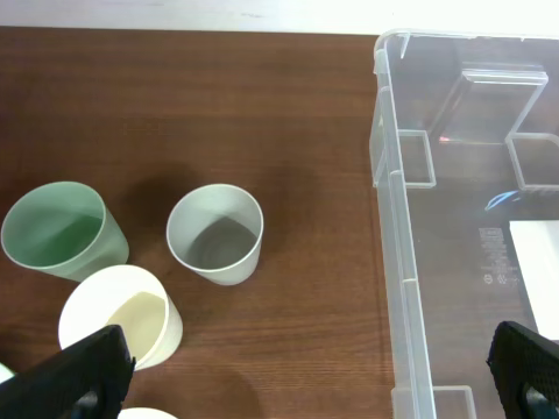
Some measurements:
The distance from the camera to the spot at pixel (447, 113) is 40.3 cm.
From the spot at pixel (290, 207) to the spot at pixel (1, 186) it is 31.2 cm.
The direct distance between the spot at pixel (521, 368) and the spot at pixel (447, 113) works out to 37.9 cm.
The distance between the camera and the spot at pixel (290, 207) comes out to 41.1 cm.
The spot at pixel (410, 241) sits 24.4 cm from the camera.
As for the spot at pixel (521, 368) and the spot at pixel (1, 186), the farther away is the spot at pixel (1, 186).
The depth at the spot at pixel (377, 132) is 37.7 cm.
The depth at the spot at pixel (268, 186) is 42.3 cm.
